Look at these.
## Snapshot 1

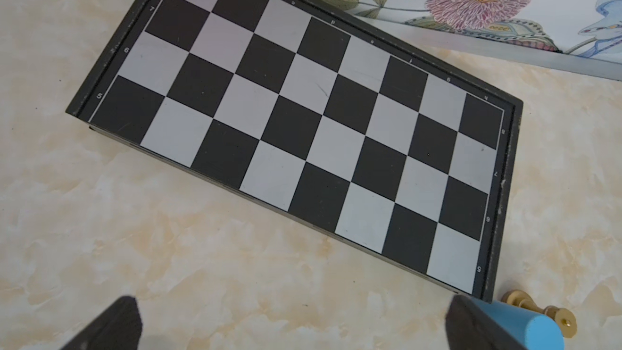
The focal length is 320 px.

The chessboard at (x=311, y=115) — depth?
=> roughly 23.6 centimeters
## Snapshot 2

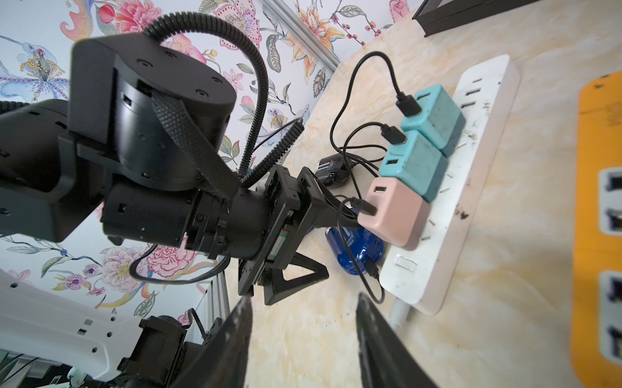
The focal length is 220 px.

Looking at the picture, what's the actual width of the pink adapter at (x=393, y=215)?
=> roughly 5.2 centimeters
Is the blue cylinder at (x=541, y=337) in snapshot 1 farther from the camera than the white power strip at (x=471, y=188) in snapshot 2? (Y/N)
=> Y
